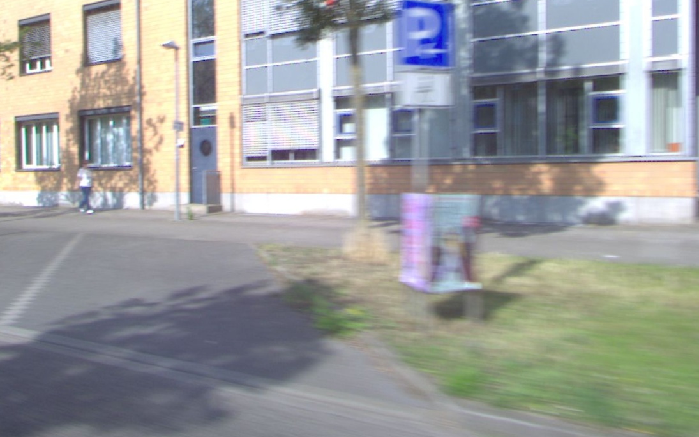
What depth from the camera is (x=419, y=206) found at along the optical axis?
1577 cm

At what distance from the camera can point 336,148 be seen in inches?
665

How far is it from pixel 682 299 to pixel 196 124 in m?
15.4

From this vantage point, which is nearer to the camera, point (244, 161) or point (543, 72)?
point (543, 72)

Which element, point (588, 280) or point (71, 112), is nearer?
point (588, 280)

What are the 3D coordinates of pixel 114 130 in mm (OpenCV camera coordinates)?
(-8296, -2957, 21459)

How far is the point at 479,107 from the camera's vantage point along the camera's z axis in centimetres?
1499

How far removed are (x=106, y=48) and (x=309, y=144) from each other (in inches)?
361

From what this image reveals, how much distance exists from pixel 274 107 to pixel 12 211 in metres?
10.2

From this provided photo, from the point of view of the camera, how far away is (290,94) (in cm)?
1732

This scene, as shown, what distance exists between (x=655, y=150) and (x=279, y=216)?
9.04 metres

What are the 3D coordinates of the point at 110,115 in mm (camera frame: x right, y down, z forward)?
(-8404, -3445, 21323)

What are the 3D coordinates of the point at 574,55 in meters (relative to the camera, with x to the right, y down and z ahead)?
(4.91, -3.45, 13.93)

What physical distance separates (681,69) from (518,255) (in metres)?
6.11

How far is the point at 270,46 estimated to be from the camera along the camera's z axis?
17688mm

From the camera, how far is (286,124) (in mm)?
17483

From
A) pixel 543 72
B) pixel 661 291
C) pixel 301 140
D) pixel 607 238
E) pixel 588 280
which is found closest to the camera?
pixel 661 291

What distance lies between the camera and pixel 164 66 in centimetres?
1950

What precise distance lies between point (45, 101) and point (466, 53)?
1595 centimetres

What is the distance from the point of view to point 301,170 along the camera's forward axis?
681 inches

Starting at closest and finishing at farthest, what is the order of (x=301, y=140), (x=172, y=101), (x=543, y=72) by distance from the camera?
(x=543, y=72) < (x=301, y=140) < (x=172, y=101)

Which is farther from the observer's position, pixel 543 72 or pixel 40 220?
pixel 40 220

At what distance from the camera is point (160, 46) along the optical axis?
1955 cm
